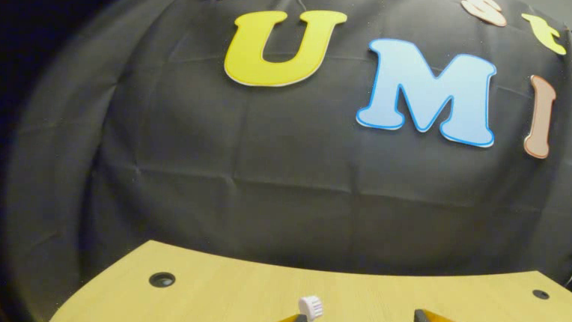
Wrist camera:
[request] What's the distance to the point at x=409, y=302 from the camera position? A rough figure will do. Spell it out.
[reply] Thirty-two centimetres.
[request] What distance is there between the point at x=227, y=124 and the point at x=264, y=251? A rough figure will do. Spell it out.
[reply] Thirty-eight centimetres.
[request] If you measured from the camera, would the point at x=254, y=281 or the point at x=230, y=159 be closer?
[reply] The point at x=254, y=281.
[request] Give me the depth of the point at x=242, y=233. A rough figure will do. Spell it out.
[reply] Fifty-nine centimetres.
